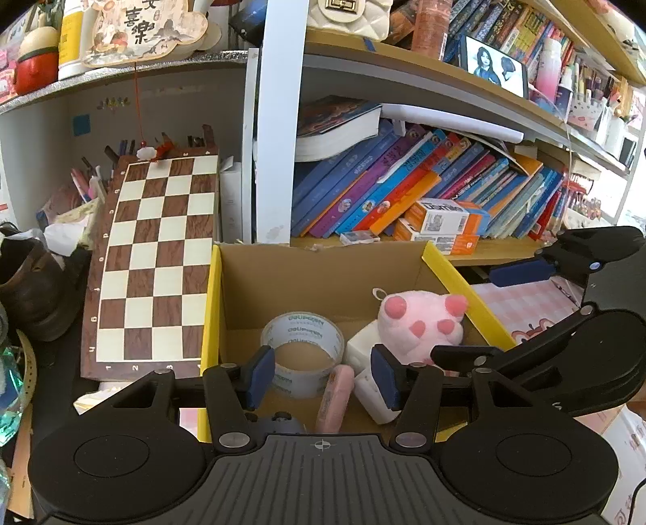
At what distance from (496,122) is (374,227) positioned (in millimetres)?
440

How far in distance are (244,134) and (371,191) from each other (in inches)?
8.16

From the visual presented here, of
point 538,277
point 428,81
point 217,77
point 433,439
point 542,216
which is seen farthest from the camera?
point 542,216

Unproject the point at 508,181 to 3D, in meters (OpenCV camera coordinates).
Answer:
(0.365, -0.191, 0.492)

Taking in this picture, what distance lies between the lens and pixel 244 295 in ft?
1.03

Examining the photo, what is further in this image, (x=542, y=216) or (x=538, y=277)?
(x=542, y=216)

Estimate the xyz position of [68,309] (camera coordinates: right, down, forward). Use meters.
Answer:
(-0.268, 0.032, 0.230)

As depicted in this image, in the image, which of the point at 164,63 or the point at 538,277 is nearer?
the point at 538,277

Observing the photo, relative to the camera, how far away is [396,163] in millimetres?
412

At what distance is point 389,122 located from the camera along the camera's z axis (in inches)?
15.17

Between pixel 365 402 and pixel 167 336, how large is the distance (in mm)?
191

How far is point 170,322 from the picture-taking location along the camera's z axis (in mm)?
254

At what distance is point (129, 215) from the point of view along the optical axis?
0.29 meters

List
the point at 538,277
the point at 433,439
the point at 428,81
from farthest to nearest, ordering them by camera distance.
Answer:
1. the point at 428,81
2. the point at 538,277
3. the point at 433,439

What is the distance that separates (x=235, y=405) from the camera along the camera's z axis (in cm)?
7.5

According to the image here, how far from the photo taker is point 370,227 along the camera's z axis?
1.551ft

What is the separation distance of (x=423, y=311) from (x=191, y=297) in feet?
0.71

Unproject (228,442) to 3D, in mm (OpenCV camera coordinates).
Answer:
(-22, 37, 59)

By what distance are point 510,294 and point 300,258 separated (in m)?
0.41

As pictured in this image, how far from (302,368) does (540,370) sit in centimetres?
24.8

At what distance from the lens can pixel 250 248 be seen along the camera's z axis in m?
0.29

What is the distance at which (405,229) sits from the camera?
45.1cm

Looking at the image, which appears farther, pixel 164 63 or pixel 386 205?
pixel 386 205
